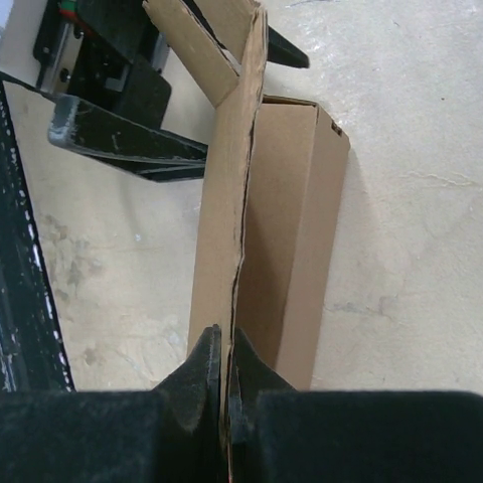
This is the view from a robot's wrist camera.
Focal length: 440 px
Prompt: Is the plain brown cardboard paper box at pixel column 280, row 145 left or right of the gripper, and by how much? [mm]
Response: right: 24 millimeters

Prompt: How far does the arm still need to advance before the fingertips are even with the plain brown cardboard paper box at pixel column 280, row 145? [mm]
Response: roughly 80 millimeters

